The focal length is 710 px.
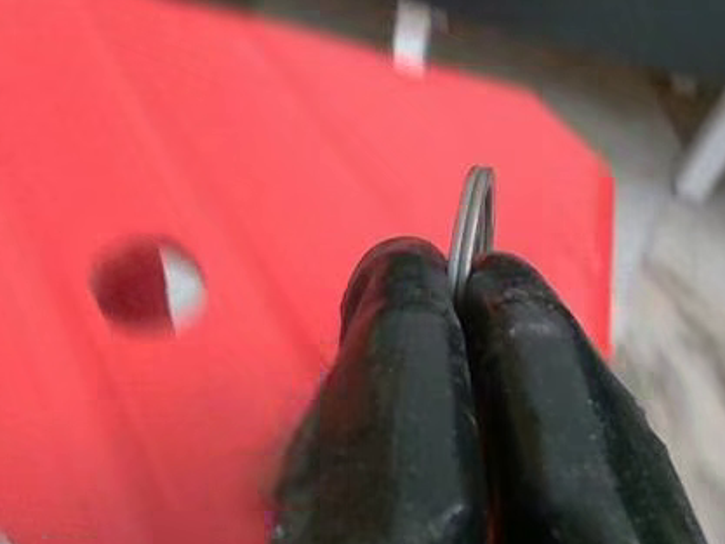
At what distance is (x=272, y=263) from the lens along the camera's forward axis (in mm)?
199

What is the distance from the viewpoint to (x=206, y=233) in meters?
0.204

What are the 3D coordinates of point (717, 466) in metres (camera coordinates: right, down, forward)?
(0.353, 0.194, 0.670)

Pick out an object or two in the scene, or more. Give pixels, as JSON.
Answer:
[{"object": "thin metal key ring", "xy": [475, 216]}]

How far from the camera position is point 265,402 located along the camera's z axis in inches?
6.79

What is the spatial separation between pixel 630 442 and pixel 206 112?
0.672ft

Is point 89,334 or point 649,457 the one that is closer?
point 649,457

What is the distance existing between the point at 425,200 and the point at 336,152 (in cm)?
3.4

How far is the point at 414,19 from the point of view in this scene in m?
0.811

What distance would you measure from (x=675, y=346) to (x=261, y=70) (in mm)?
647

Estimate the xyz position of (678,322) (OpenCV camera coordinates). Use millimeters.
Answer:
(362, 58, 771)

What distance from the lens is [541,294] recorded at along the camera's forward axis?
0.076 m

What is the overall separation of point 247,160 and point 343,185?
0.031m

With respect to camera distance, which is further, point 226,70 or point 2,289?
point 226,70

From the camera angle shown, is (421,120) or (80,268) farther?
(421,120)

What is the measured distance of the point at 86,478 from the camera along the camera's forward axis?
0.514 feet

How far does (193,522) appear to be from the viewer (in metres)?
0.152

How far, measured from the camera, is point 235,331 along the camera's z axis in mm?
184
